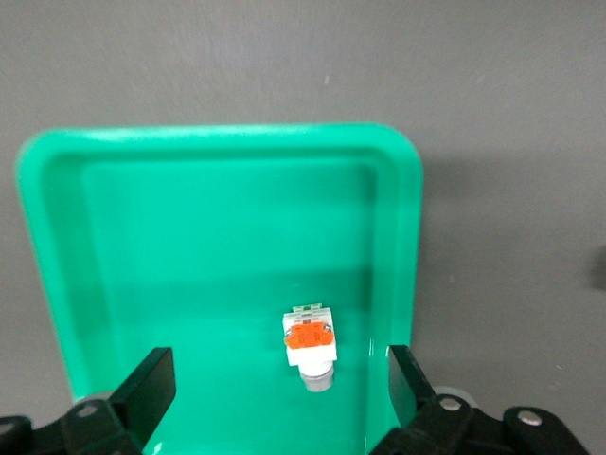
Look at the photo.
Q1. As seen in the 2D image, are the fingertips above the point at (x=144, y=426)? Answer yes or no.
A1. yes

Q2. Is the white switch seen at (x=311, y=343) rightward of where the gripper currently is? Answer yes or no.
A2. yes

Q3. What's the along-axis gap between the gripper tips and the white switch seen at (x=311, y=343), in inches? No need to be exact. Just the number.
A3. 4

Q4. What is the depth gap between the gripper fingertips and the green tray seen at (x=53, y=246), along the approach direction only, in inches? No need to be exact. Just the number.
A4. 4

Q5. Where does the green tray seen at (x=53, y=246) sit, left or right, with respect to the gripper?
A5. left

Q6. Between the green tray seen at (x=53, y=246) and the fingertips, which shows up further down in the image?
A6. the fingertips

